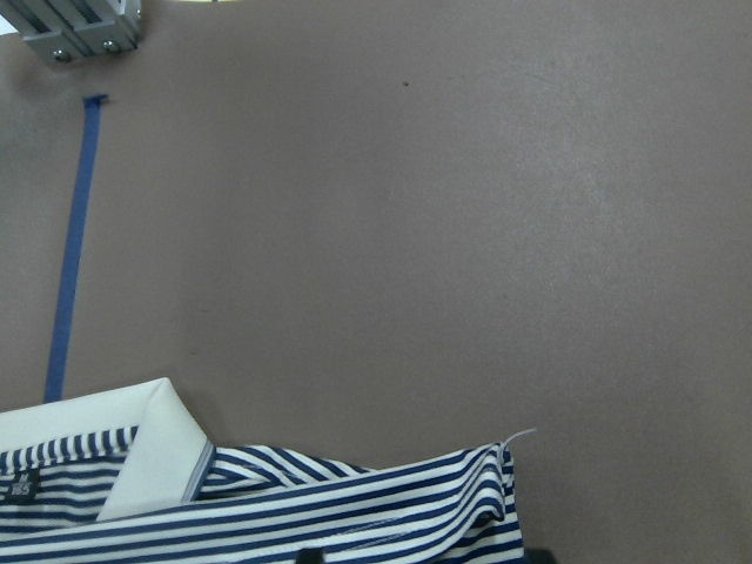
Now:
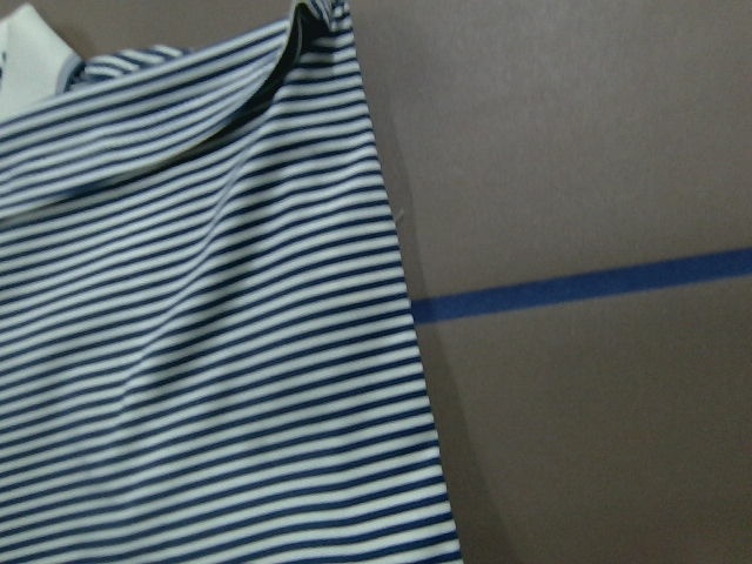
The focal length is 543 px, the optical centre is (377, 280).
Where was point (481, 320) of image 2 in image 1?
out of view
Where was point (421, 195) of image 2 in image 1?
out of view
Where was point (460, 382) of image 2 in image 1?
out of view
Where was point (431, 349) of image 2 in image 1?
out of view
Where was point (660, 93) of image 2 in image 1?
out of view
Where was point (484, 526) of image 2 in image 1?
out of view
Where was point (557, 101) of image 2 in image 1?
out of view
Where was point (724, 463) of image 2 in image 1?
out of view
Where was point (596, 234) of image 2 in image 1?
out of view
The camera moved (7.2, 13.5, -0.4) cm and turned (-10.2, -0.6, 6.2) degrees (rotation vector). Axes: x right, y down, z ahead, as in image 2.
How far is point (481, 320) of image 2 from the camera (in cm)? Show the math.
Same point in image 1: out of view, so can't triangulate
Depth by eye ≈ 21.5 cm
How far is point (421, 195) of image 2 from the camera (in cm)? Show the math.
Same point in image 1: out of view, so can't triangulate
Depth by eye ≈ 22.6 cm
